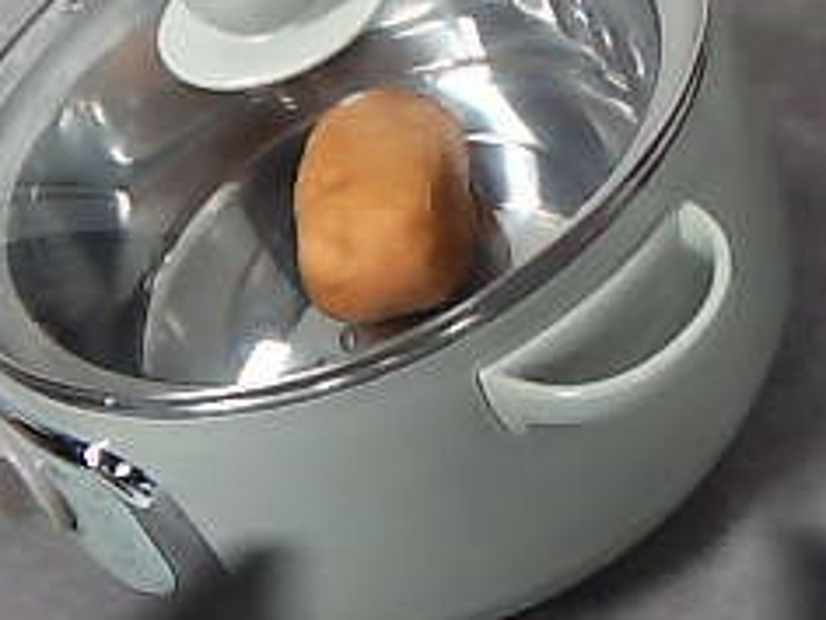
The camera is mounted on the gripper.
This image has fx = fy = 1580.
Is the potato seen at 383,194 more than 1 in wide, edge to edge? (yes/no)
Yes
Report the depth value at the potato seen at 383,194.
0.481 m
